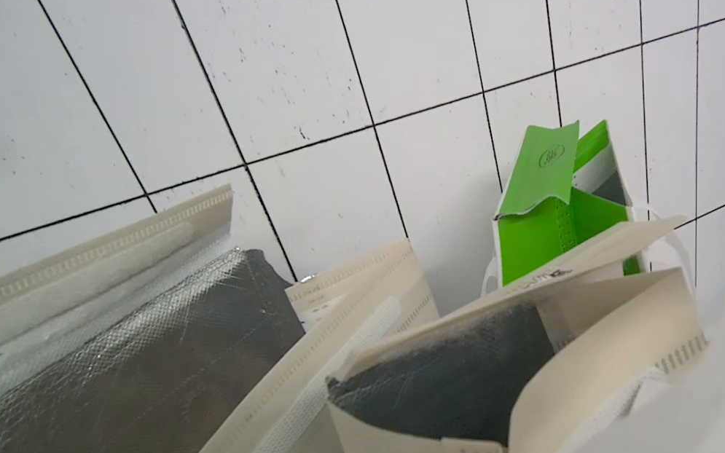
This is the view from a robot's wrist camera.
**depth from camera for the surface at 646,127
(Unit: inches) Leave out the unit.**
14

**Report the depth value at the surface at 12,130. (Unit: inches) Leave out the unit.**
12

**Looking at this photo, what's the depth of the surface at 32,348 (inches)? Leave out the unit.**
7

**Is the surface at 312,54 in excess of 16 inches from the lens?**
No.

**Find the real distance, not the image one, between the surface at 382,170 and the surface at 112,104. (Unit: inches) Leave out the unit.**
6

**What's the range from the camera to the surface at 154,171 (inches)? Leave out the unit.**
12

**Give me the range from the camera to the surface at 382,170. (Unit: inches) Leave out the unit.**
13

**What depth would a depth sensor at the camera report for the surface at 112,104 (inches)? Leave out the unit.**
12

